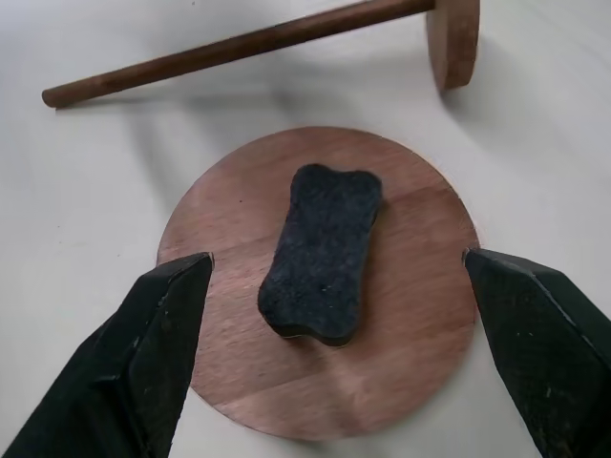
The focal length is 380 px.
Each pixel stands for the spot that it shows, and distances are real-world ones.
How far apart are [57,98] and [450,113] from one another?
229mm

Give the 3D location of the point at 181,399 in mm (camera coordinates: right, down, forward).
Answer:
(-25, 35, 77)

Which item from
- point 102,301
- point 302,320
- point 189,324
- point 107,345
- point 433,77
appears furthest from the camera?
point 433,77

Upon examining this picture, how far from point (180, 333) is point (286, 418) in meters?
0.08

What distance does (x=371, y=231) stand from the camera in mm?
167

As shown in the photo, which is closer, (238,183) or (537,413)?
(537,413)

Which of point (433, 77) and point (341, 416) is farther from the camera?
point (433, 77)

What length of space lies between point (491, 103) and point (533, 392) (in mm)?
170

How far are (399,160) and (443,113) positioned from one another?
0.04 meters

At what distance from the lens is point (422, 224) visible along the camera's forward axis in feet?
0.55

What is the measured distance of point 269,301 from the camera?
14.2 centimetres

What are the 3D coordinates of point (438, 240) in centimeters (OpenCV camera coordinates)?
(5.9, 0.5, 16.2)

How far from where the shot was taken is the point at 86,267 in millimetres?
185

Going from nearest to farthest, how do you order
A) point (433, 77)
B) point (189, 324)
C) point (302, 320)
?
point (189, 324) → point (302, 320) → point (433, 77)

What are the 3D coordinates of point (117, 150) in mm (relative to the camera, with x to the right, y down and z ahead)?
(-105, -45, 214)

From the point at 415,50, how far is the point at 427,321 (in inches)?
6.22

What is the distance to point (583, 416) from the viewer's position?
0.194 feet

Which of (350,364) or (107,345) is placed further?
(350,364)

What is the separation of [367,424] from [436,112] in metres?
0.15

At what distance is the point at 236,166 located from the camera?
0.19 m

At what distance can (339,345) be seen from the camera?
0.479 feet

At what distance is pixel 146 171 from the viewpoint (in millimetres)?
206

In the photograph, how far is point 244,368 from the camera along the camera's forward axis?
14.8 cm
